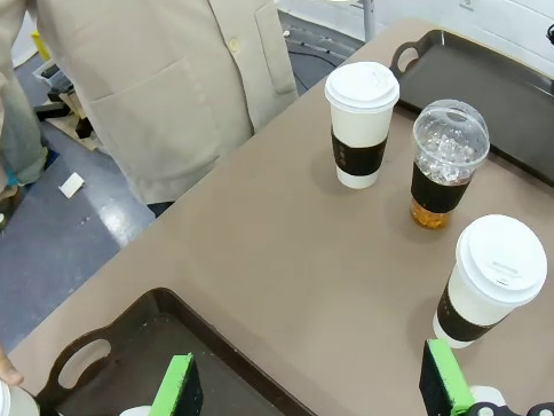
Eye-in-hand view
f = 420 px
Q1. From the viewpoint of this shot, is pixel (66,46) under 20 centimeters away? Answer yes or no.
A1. No

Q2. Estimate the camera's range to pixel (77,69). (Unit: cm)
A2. 50.5

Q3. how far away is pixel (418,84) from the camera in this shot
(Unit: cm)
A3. 72.2

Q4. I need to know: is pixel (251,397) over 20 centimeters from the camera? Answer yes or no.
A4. Yes

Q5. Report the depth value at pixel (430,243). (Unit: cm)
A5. 52.5

